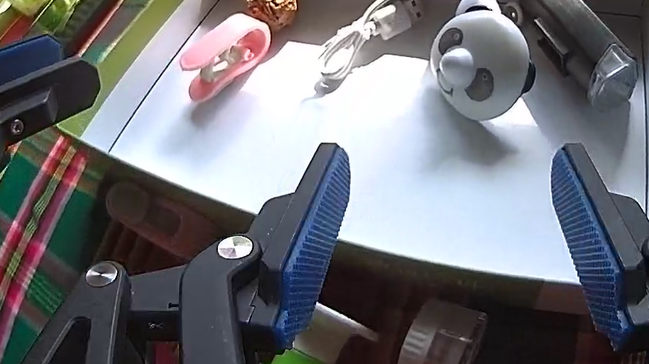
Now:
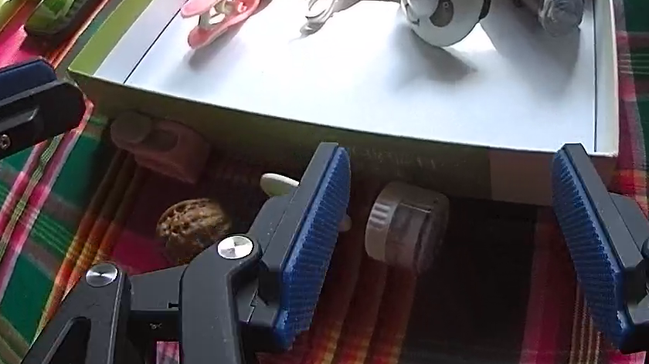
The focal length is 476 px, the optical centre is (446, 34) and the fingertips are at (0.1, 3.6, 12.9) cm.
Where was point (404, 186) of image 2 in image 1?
[440, 304]
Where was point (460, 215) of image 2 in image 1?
[497, 323]
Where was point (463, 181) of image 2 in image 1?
[505, 295]
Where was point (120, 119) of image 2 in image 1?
[115, 190]
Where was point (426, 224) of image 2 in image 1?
[466, 353]
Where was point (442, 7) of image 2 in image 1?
[480, 79]
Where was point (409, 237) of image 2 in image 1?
out of view
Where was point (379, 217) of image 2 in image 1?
[415, 346]
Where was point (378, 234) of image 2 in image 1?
[413, 361]
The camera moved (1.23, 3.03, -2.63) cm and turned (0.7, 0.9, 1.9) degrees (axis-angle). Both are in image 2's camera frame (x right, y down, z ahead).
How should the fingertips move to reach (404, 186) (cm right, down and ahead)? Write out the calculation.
Match in image 1: (440, 304)
Lens distortion: too large to triangulate
Depth ~ 14.2 cm
Right of the camera ~ -1.3 cm
Down from the camera ~ 4.7 cm
From the fingertips = (right, down, depth) - fingertips = (-1.3, 4.7, 14.2) - (0.1, 3.6, 12.9) = (-1.4, 1.1, 1.3) cm
Is that point where the fingertips would close? maybe
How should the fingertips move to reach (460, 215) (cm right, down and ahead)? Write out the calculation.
Match in image 1: (497, 323)
Lens distortion: too large to triangulate
Depth ~ 15.6 cm
Right of the camera ~ 0.5 cm
Down from the camera ~ 6.3 cm
From the fingertips = (right, down, depth) - fingertips = (0.5, 6.3, 15.6) - (0.1, 3.6, 12.9) = (0.4, 2.7, 2.7) cm
Is that point where the fingertips would close? no
